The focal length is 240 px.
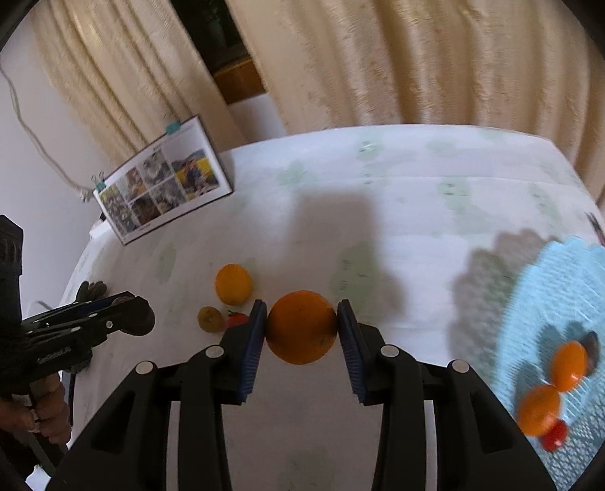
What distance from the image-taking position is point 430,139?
298 mm

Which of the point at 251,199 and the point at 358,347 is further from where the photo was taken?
the point at 251,199

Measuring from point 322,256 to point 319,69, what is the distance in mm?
475

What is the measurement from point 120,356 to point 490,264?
463 millimetres

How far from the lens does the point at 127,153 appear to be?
28.24 inches

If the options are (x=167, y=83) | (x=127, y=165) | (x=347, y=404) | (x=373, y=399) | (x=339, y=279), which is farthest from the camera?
(x=167, y=83)

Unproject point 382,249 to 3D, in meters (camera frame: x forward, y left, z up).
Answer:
(0.224, -0.078, -0.004)

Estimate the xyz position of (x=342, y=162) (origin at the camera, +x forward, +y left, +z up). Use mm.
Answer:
(327, -57, 119)

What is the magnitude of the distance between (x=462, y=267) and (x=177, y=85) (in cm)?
70.7

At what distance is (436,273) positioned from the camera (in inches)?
7.49

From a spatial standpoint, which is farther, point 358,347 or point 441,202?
point 441,202

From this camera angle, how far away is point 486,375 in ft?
0.401

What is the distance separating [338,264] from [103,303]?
8.97 inches

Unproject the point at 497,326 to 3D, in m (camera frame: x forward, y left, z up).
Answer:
(0.140, -0.161, -0.066)

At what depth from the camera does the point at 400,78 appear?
435 millimetres

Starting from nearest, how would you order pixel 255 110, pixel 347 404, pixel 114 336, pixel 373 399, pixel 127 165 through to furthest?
pixel 373 399 → pixel 347 404 → pixel 114 336 → pixel 127 165 → pixel 255 110

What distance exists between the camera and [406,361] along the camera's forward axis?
69mm

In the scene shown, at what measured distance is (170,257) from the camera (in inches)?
12.87

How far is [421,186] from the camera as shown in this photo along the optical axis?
25.6cm

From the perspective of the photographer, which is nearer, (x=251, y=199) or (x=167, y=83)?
(x=251, y=199)

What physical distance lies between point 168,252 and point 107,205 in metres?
0.207

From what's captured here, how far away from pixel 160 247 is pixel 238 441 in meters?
0.325

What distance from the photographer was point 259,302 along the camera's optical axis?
0.115 metres
